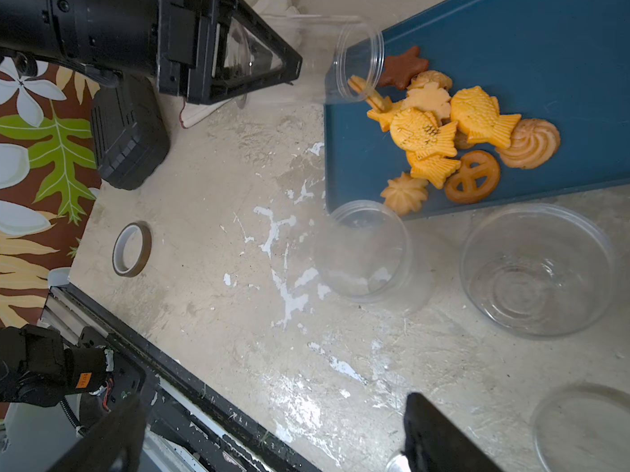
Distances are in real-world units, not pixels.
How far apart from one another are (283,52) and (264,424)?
337mm

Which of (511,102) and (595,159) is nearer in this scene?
(595,159)

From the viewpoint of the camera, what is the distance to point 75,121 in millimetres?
599

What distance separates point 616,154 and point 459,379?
199 millimetres

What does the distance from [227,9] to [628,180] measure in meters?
0.296

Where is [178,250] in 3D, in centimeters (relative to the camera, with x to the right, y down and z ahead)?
(-22.0, 2.2, 45.3)

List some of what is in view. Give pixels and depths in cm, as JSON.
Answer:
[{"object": "cookies", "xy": [476, 116], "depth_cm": 28.5}, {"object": "bench", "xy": [215, 345], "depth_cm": 37.7}]

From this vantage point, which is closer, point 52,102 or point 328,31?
point 328,31

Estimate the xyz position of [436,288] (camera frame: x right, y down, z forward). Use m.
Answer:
(0.106, 0.044, 0.293)

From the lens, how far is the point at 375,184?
0.339 m

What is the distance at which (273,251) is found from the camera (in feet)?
1.231

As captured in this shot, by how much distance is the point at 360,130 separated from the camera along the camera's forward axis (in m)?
0.363

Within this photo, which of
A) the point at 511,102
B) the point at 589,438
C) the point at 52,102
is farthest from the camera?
the point at 52,102

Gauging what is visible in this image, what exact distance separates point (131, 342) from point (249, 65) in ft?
1.442

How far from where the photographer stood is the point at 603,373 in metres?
0.237

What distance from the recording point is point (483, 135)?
0.932ft

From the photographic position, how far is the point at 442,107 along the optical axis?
11.75 inches

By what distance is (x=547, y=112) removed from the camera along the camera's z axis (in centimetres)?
29.1
